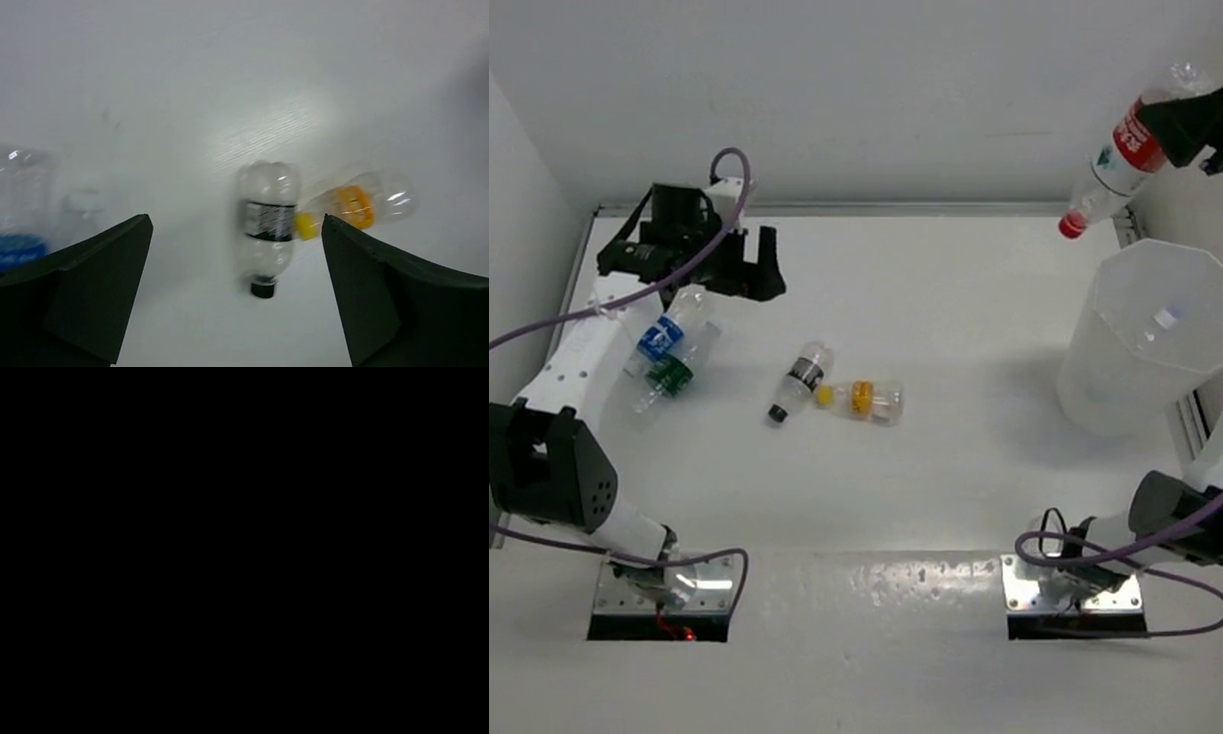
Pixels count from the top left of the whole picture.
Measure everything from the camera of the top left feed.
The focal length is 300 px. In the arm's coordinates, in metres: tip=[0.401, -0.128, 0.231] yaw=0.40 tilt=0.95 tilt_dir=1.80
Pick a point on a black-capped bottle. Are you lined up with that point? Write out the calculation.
Black-capped bottle: at (265, 224)
Spot straight below the gripper: (201, 210)
Error right in the image ≈ 0.064 m
Error up in the image ≈ -0.016 m
Image right, in the arm's axes = (cos(yaw), sin(yaw)) = (cos(0.40), sin(0.40)) = (0.921, 0.389)
Image up, in the arm's axes = (-sin(yaw), cos(yaw)) = (-0.389, 0.921)
Move = error right × image right + error up × image up = 0.064 × (0.921, 0.389) + (-0.016) × (-0.389, 0.921) = (0.065, 0.010) m
New position = tip + move = (0.401, -0.128) + (0.065, 0.010) = (0.466, -0.118) m
Length of the move = √(0.065² + 0.010²) = 0.066 m
Lined up (within 0.02 m)? 0.066 ≥ 0.02, so no
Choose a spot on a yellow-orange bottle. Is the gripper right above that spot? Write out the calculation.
Yellow-orange bottle: at (359, 202)
Spot straight below the gripper: (201, 210)
Error right in the image ≈ 0.179 m
Error up in the image ≈ 0.007 m
Image right, in the arm's axes = (cos(yaw), sin(yaw)) = (cos(0.40), sin(0.40)) = (0.921, 0.389)
Image up, in the arm's axes = (-sin(yaw), cos(yaw)) = (-0.389, 0.921)
Move = error right × image right + error up × image up = 0.179 × (0.921, 0.389) + 0.007 × (-0.389, 0.921) = (0.162, 0.076) m
New position = tip + move = (0.401, -0.128) + (0.162, 0.076) = (0.563, -0.052) m
Length of the move = √(0.162² + 0.076²) = 0.179 m
Lined up (within 0.02 m)? 0.179 ≥ 0.02, so no
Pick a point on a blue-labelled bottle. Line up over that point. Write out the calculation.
Blue-labelled bottle: at (22, 210)
Spot straight below the gripper: (201, 210)
Error right in the image ≈ -0.189 m
Error up in the image ≈ 0.003 m
Image right, in the arm's axes = (cos(yaw), sin(yaw)) = (cos(0.40), sin(0.40)) = (0.921, 0.389)
Image up, in the arm's axes = (-sin(yaw), cos(yaw)) = (-0.389, 0.921)
Move = error right × image right + error up × image up = -0.189 × (0.921, 0.389) + 0.003 × (-0.389, 0.921) = (-0.175, -0.071) m
New position = tip + move = (0.401, -0.128) + (-0.175, -0.071) = (0.226, -0.199) m
Length of the move = √((-0.175)² + (-0.071)²) = 0.189 m
Lined up to begin with (within 0.02 m)? 0.189 ≥ 0.02, so no
